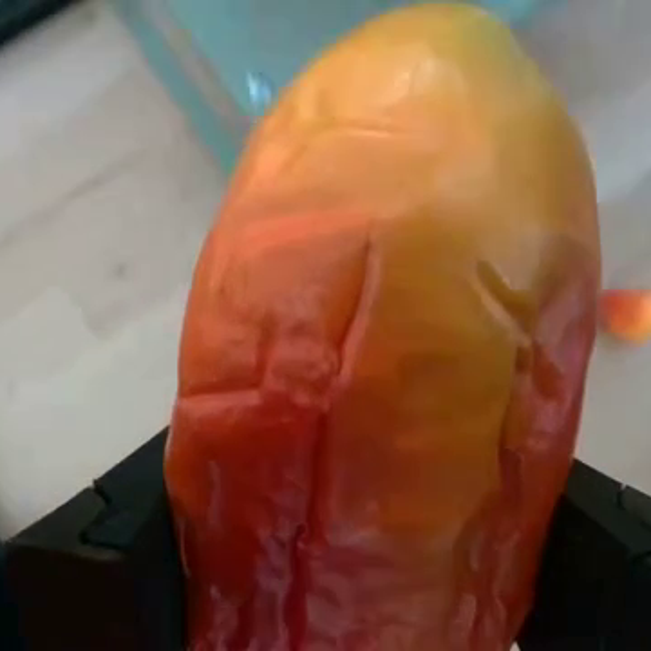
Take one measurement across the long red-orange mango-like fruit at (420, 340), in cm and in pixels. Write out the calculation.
Actual size ~ 5.0 cm
Opposite edges: (187, 307), (588, 365)
Size in the image = sqrt((588 - 187)**2 + (365 - 307)**2) = 405 px
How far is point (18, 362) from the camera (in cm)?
36.9
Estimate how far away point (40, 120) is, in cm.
38.6
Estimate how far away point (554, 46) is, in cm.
37.2
